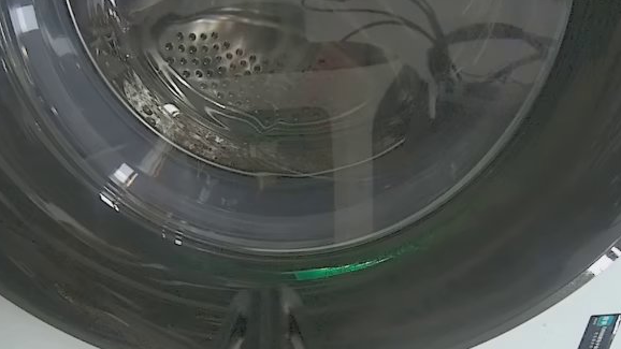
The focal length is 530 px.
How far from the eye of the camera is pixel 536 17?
0.306m

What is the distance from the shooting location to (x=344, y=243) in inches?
13.93

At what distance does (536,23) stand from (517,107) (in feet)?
0.154

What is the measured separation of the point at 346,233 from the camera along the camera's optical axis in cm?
35.5

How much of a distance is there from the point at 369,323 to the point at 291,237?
77 mm

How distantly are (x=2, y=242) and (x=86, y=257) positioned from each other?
53 millimetres

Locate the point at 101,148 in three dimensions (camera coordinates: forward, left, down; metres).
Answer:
(0.339, 0.138, -0.017)

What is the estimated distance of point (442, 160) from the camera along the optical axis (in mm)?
344

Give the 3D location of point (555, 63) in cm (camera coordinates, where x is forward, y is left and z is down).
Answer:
(30.5, -13.3, -6.0)

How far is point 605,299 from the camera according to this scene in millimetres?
405

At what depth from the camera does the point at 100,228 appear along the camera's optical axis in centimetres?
33.4

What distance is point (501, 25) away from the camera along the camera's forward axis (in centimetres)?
31.7

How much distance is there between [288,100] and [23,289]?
21.9 centimetres

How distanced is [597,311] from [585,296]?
0.023 meters

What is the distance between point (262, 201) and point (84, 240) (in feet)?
0.398

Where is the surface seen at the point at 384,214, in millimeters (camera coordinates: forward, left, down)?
(353, -47, 27)

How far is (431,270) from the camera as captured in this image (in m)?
0.345

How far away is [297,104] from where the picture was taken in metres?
0.360
